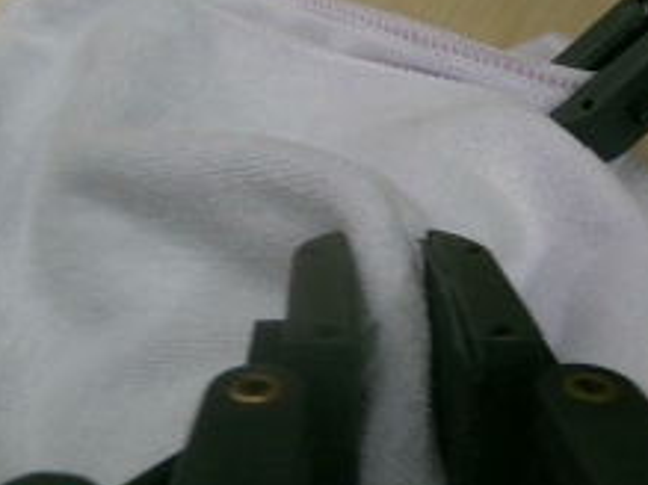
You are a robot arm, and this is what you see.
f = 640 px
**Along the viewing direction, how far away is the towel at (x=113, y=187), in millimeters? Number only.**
136

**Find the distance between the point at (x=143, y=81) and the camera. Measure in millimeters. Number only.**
167

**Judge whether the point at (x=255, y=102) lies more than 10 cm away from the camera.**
yes

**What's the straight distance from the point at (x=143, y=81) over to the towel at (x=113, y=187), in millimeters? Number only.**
44

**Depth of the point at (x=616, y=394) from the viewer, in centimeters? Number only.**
6.6

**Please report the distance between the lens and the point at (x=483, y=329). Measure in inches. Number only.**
3.0

